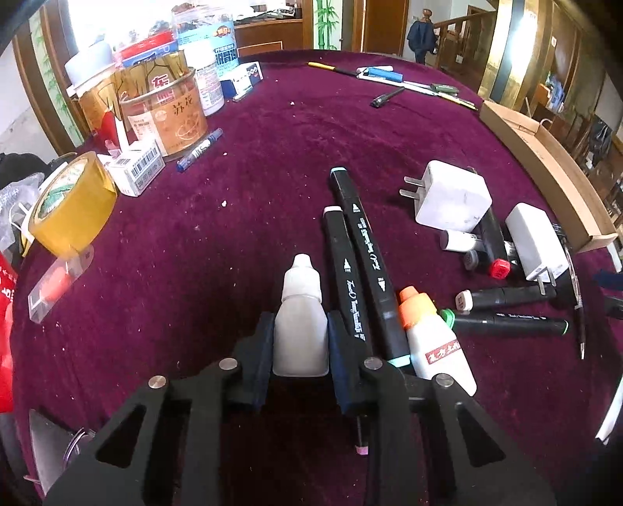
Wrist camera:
- Estimate depth: the orange tin at (168, 113). Use cm. Leave out the unit.
= 17
- Can you tell how far the white plug adapter at (452, 202) is from the camera? Use cm. Leave out the unit.
= 14
- So is point (315, 57) further from the camera than 30 cm, would you say? (Y/N)
= Y
- depth check: the orange-capped glue bottle at (434, 335) beyond the small barcoded box at (136, 171)? (Y/N)
= N
- Of the two, the blue pen at (201, 150) and the small white dropper bottle at (300, 311), which is closest to the camera?
= small white dropper bottle
- Guess how far the maroon tablecloth at (241, 241) is from the lens. Use cm. Leave out the unit.
= 16
- Point (273, 271) is how far from the camera? Use cm. Leave out the unit.
= 14
- Quick one: depth of point (382, 136)? Use cm. Leave out the unit.
= 22
